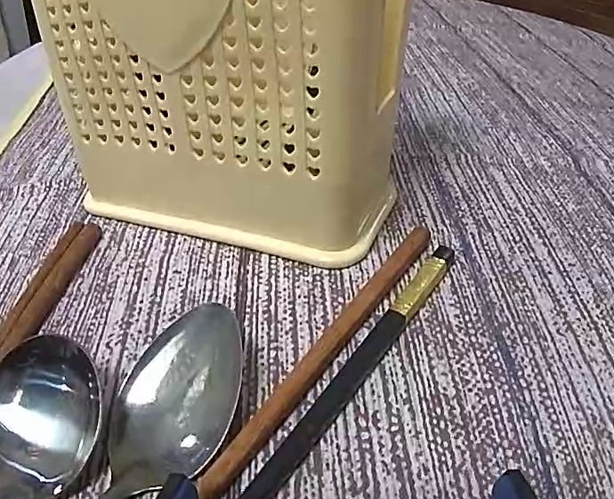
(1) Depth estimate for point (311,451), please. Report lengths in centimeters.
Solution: 13.7
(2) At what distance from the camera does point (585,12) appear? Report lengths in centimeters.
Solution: 60.7
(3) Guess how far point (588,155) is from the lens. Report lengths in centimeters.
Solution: 26.7
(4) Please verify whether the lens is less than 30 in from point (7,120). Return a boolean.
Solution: True
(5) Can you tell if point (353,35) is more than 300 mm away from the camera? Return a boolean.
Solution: False
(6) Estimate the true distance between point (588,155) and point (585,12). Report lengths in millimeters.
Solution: 480
